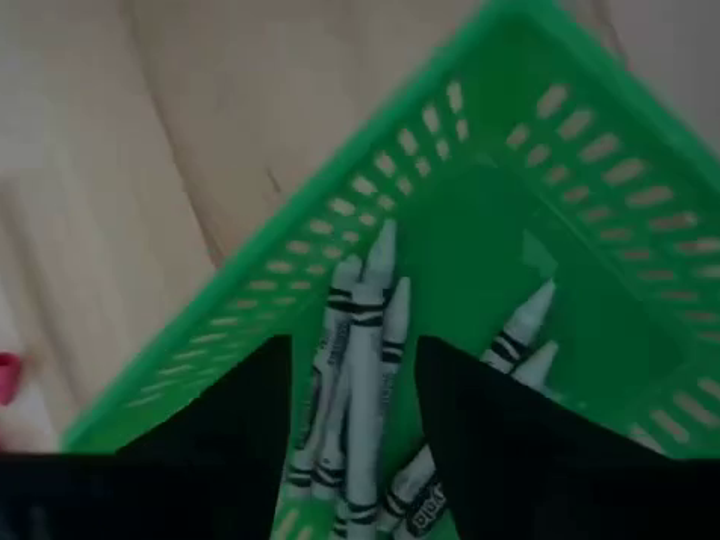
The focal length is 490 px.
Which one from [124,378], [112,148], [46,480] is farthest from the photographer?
[112,148]

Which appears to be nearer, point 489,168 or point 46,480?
point 46,480

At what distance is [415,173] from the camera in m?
0.14

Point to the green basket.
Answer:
[672, 241]

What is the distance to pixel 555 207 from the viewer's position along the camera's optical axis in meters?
0.14

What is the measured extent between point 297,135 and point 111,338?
0.335 feet

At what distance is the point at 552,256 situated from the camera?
148 mm

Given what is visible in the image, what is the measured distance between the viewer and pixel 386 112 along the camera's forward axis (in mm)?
97

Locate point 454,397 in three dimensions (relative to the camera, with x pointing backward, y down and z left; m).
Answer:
(-0.085, 0.022, -0.016)

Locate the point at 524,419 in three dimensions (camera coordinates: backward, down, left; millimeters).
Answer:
(-70, 21, -23)

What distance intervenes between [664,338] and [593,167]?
0.189ft

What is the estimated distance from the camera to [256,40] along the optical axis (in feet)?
0.53

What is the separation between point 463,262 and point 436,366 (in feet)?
0.21

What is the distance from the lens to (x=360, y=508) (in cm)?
15.1

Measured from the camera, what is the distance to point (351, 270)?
149 millimetres

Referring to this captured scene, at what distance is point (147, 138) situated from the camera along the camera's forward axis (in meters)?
0.17

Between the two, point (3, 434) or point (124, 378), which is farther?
point (3, 434)

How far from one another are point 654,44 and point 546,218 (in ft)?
0.18
